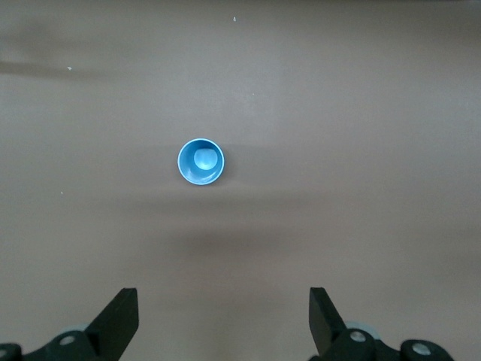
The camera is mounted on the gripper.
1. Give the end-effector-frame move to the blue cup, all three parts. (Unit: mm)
Left by 75 millimetres, then up by 77 millimetres, then forward by 434 millimetres
